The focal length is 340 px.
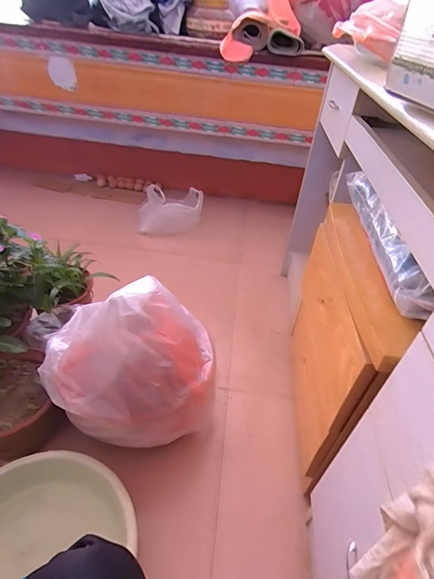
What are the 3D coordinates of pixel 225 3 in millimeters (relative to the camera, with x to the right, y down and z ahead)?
(35, -1185, 1423)

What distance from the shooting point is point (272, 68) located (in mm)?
1310

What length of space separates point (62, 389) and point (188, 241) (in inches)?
41.48

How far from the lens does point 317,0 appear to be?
120.8 cm

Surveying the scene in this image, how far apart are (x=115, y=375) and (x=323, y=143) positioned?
88.2 centimetres

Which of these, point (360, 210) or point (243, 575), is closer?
point (360, 210)

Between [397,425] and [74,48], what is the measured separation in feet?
5.545

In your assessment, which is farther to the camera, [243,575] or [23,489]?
[243,575]

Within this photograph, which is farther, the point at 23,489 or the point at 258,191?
the point at 258,191

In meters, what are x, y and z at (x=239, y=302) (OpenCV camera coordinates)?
(0.087, 0.050, 1.320)

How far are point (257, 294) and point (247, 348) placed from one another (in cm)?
30.6

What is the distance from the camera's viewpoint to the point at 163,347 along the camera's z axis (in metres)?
0.649

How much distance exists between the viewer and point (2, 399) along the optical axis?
2.434ft

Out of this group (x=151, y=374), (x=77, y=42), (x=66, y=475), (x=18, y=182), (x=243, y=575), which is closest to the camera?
(x=151, y=374)

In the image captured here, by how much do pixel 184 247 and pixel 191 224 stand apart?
14.4cm

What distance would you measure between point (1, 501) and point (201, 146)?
1.590m

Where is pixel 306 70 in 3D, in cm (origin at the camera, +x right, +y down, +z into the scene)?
(34.3, -84.0, 131.9)

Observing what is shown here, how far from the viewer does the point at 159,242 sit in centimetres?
160.8

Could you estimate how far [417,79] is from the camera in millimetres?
358

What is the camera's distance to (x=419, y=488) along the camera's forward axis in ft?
0.887

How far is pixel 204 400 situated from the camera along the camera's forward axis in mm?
699

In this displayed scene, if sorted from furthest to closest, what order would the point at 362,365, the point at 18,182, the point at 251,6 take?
the point at 18,182 > the point at 251,6 > the point at 362,365

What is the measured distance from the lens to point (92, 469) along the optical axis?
0.723 m
